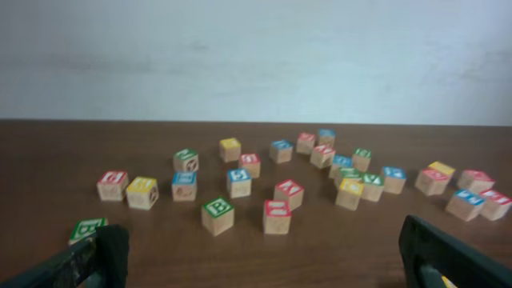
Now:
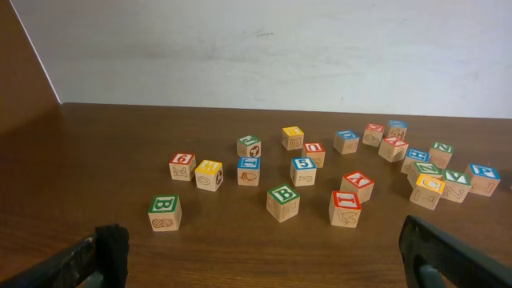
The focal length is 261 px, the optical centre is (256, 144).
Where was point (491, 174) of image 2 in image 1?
[399, 175]
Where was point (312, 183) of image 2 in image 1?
[248, 194]
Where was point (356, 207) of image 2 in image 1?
[286, 214]
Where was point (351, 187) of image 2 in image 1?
[283, 195]
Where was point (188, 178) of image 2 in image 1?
[119, 198]
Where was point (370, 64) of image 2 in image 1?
[301, 77]
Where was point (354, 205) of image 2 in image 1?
[284, 212]
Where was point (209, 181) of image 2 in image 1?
[141, 199]
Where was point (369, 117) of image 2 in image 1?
[302, 126]
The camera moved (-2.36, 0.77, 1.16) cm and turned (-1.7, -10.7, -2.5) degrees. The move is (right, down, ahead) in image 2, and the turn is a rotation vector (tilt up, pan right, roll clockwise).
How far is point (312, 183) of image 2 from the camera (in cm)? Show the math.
Same point in image 1: (248, 194)
Lens distortion: small
With the camera's turn undone = (248, 194) rotated by (1.7, 10.7, 2.5) degrees = (295, 187)
Parallax in x = 295 - 312 = -17 px
Pixels from centre = 295 - 256 = 39 px
Depth = (focal length * move right - pixels from centre * move ahead) / parallax = (261 * (-2.36) - 39 * 1.16) / (-17) = (-615.96 - 45.24) / (-17) = -661.2 / (-17) = 38.9 cm
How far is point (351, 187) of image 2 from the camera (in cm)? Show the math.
Same point in image 1: (283, 195)
Lens distortion: small
With the camera's turn undone = (283, 195) rotated by (1.7, 10.7, 2.5) degrees = (331, 191)
Parallax in x = 331 - 351 = -20 px
Pixels from centre = 331 - 256 = 75 px
Depth = (focal length * move right - pixels from centre * move ahead) / parallax = (261 * (-2.36) - 75 * 1.16) / (-20) = (-615.96 - 87) / (-20) = -702.96 / (-20) = 35.1 cm
